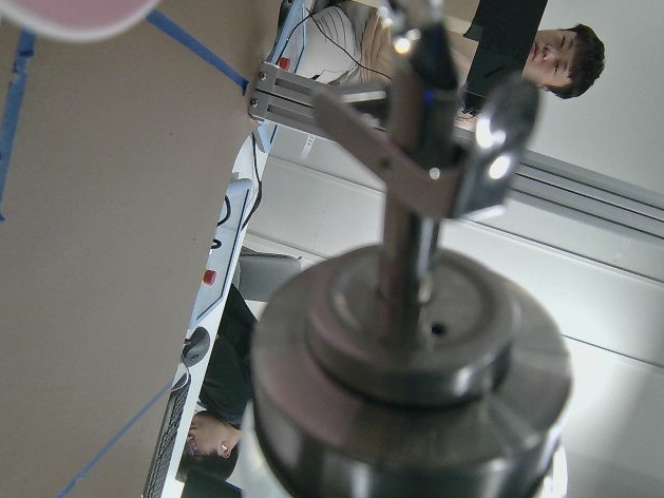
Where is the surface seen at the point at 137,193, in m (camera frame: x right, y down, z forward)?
(-0.152, -0.044, 0.384)

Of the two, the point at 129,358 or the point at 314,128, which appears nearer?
the point at 129,358

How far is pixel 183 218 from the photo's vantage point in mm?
508

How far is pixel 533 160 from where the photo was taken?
0.58 metres

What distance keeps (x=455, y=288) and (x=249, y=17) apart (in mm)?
462

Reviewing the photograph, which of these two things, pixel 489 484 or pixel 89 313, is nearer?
pixel 489 484

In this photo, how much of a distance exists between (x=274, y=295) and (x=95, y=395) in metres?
0.36

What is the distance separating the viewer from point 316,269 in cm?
14.6

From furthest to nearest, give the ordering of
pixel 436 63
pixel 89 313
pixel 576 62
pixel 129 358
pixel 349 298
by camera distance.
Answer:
pixel 576 62 > pixel 129 358 > pixel 89 313 > pixel 349 298 > pixel 436 63

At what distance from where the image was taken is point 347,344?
12.0 centimetres

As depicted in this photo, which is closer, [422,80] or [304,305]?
[422,80]

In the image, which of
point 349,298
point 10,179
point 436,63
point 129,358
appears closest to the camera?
point 436,63

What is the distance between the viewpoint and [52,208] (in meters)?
0.28

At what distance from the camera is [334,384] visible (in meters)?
0.12

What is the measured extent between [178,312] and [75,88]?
37.6 cm

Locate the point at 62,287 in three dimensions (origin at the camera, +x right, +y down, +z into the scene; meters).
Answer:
(-0.177, 0.025, 0.321)

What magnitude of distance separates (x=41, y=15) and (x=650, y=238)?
2.179ft

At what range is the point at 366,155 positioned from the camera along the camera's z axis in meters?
0.12

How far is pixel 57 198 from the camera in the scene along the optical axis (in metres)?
0.28

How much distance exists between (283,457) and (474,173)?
0.08 meters

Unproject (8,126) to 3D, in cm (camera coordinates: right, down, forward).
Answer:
(-15.1, -5.8, 22.8)

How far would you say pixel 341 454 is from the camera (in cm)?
11.1

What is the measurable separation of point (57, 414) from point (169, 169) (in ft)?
0.70
